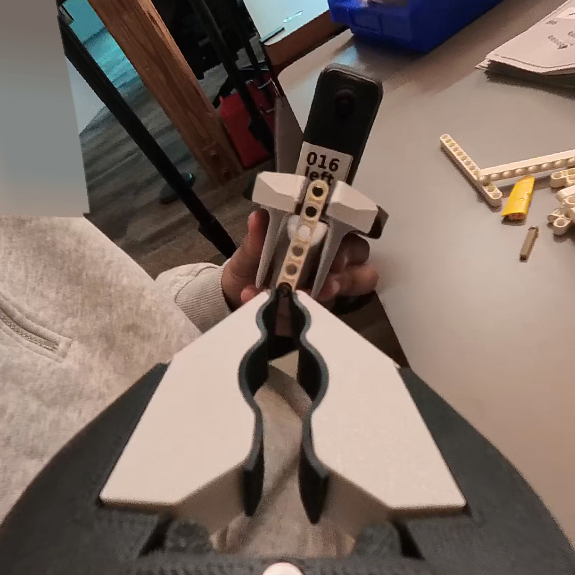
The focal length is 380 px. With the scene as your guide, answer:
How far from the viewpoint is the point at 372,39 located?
0.57 meters

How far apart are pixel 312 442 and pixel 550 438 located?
175mm

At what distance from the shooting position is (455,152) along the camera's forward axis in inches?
13.24

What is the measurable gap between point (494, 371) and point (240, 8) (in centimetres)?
214.1

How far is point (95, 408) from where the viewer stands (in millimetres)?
194

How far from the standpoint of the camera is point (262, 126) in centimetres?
87.6

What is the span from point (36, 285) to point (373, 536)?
0.23m

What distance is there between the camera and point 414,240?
0.31 meters

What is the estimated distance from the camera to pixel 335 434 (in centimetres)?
7.4

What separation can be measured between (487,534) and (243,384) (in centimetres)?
5.5

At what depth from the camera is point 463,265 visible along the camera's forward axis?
0.893 feet

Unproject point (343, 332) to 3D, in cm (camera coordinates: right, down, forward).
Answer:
(1.6, 1.3, 10.7)

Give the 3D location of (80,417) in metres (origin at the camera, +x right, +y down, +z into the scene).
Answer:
(-0.105, 0.067, 0.186)

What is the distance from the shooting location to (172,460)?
0.07m

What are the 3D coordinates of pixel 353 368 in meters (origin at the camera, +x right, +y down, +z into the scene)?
(0.016, 0.021, 0.092)

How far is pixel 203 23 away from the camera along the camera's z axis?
0.74m
